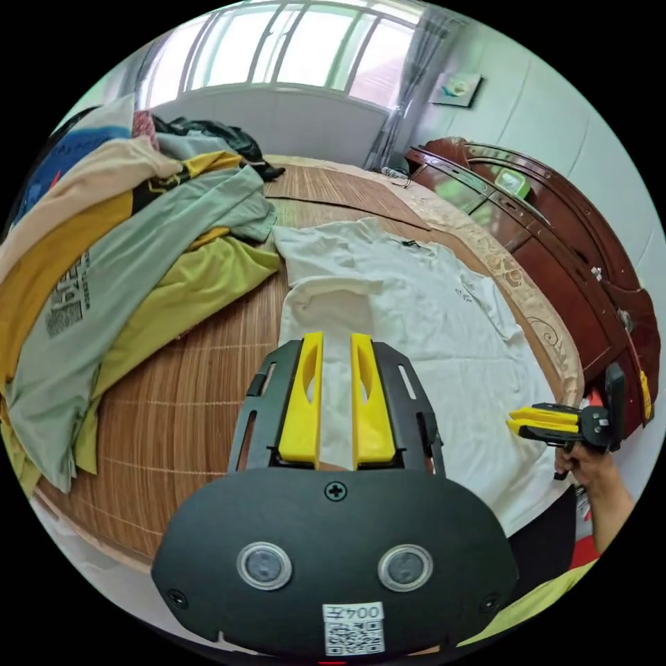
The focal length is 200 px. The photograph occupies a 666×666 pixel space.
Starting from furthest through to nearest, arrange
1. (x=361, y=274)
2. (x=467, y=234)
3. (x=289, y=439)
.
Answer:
(x=467, y=234)
(x=361, y=274)
(x=289, y=439)

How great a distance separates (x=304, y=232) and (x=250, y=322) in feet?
0.886

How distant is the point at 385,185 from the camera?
1.093 meters

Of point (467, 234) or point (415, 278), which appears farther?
point (467, 234)

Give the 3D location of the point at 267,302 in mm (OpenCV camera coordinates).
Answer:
(-113, -61, 307)

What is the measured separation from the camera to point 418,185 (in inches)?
47.82

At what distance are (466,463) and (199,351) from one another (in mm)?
418

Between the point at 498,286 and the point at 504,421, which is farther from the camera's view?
the point at 498,286

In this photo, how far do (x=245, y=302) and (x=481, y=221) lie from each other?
4.340 feet

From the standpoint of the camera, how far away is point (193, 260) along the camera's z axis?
235mm

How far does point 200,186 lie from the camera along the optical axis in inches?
10.08

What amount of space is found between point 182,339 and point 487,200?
5.079 ft

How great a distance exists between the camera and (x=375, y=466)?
0.061 metres

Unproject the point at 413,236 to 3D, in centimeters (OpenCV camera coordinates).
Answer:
(27.6, -36.9, 61.9)

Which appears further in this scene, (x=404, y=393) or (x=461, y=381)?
(x=461, y=381)

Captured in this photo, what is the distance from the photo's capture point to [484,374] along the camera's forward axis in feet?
1.071

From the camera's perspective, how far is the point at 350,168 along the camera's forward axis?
1.139m

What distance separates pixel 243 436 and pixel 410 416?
0.067 metres

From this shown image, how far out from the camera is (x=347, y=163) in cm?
173.9

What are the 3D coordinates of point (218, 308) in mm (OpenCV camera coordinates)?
(-175, -46, 258)

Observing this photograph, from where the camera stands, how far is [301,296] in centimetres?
29.6

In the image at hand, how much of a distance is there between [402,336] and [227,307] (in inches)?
11.59

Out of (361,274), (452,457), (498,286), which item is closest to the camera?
(452,457)
